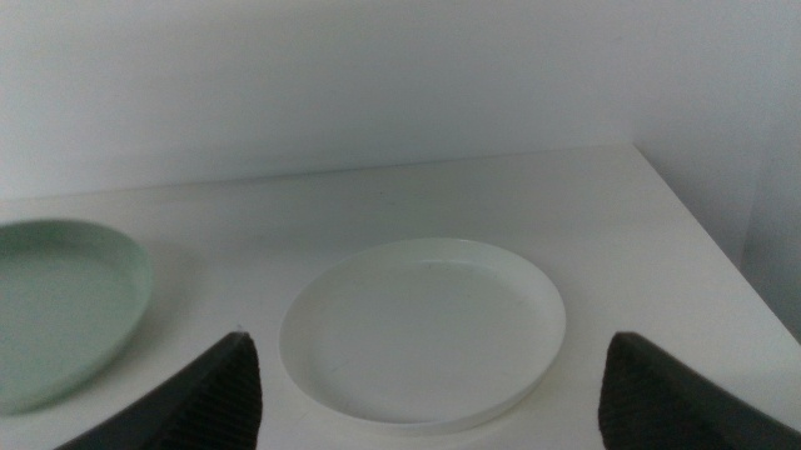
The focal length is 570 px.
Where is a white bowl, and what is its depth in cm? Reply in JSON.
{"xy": [426, 326], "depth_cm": 37.9}
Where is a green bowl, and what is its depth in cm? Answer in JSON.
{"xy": [56, 300], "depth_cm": 46.1}
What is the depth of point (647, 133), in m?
0.614
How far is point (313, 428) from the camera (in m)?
0.321
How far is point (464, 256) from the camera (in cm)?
43.6
